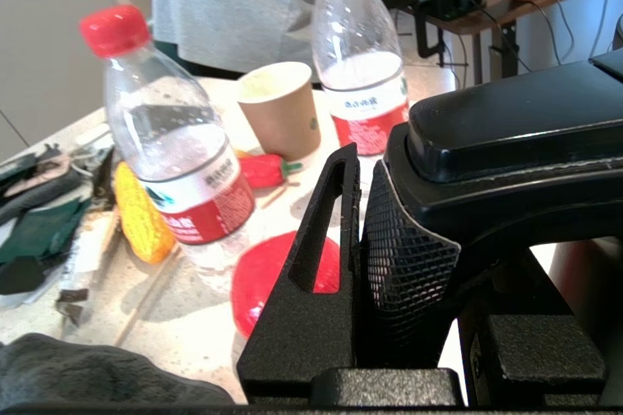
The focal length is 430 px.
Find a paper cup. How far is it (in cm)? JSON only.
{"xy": [278, 110], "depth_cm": 40.0}
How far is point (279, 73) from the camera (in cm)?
43.4
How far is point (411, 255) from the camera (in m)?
0.075
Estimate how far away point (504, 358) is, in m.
0.071
